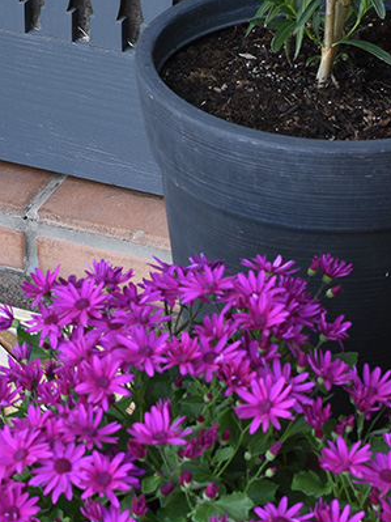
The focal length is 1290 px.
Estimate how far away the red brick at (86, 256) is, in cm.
245.4
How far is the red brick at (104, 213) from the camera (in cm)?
244.9
